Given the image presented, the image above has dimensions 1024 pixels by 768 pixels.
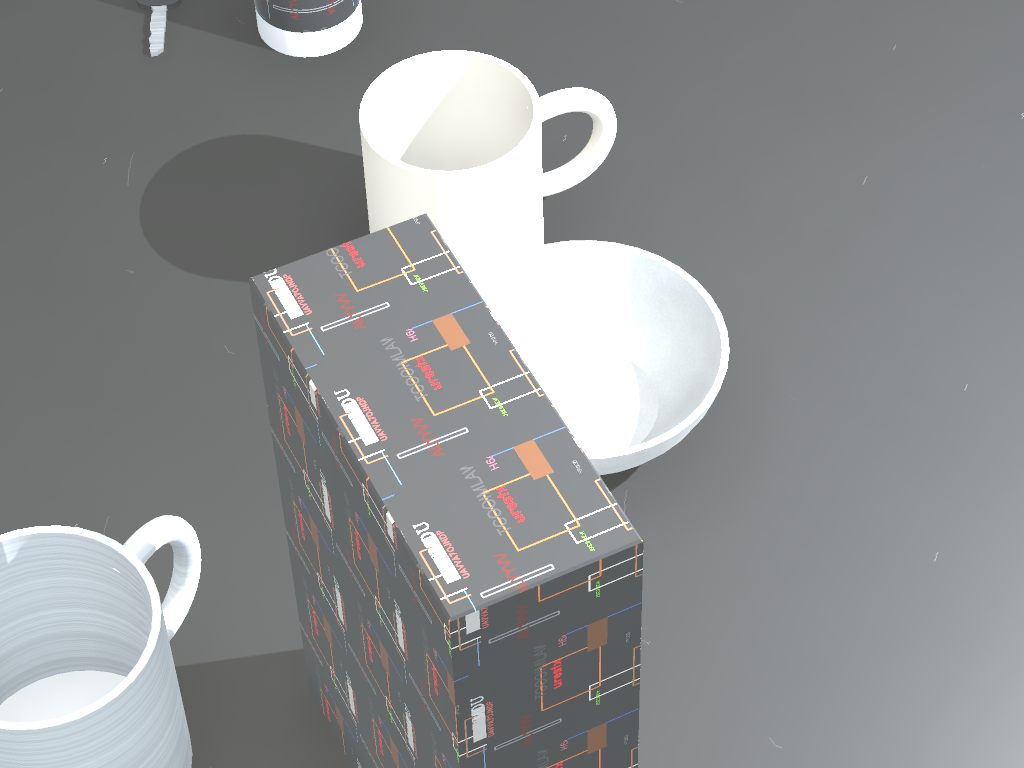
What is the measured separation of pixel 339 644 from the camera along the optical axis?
34.21 inches

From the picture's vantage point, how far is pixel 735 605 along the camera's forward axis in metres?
0.98

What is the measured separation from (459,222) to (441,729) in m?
0.32

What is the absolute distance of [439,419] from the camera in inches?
29.50

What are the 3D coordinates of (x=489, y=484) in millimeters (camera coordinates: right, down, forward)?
(-6, 29, 733)

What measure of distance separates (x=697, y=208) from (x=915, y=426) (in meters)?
0.15

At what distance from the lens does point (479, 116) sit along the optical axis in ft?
3.58

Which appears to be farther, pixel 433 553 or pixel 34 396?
pixel 34 396

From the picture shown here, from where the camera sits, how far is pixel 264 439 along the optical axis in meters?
1.04

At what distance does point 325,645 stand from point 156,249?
272mm

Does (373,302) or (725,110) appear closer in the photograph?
(373,302)

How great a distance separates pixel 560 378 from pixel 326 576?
0.23 meters

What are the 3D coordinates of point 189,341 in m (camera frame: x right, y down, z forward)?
(-0.134, -0.018, 1.071)

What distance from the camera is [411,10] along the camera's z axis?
1201 millimetres

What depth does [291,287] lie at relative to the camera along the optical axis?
2.573 feet

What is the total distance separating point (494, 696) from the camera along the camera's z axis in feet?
2.43
